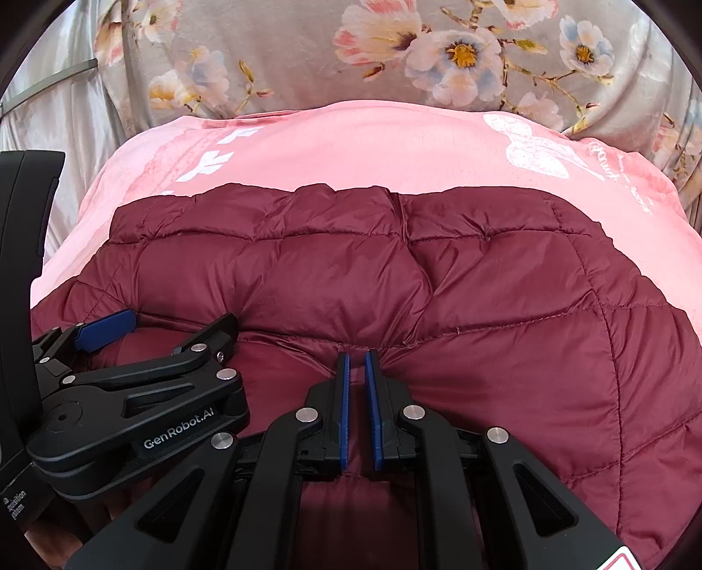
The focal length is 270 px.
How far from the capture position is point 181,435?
0.225 ft

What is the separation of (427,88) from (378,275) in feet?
1.829

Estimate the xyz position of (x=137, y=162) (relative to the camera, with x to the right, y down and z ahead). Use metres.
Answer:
(-0.484, -0.294, 0.414)

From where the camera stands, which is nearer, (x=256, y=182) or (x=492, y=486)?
(x=492, y=486)

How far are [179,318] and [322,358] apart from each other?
3.86 inches

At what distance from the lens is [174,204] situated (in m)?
0.205

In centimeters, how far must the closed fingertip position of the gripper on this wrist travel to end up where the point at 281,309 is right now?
4.6

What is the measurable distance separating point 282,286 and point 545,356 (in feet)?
0.408

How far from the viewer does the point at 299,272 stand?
0.137m

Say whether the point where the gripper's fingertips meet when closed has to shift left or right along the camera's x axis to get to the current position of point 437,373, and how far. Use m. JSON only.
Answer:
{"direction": "right", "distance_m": 0.032}

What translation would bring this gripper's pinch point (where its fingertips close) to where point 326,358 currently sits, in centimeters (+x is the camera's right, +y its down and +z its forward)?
(-1.4, -0.6, -0.5)

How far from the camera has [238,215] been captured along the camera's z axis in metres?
0.177

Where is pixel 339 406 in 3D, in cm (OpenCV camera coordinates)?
(-0.4, 3.7, 8.3)

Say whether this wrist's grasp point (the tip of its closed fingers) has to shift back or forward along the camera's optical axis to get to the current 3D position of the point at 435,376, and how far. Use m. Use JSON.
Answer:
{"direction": "back", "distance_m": 0.030}

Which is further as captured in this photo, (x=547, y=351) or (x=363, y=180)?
(x=363, y=180)

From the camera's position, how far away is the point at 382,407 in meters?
0.081

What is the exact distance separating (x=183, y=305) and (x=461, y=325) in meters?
0.155

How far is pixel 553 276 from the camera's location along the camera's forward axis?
0.344ft

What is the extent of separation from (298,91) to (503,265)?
60.8cm

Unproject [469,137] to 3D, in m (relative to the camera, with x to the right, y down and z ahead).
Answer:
(0.189, -0.255, 0.360)

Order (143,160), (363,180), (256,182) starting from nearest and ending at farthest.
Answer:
(363,180) → (256,182) → (143,160)

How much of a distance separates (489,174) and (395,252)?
244 millimetres

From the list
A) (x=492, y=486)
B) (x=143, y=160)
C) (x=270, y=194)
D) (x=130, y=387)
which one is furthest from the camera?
(x=143, y=160)

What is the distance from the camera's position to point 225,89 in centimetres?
46.9

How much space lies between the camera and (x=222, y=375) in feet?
0.280

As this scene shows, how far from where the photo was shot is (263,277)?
14.1 centimetres

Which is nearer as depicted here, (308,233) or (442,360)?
(442,360)
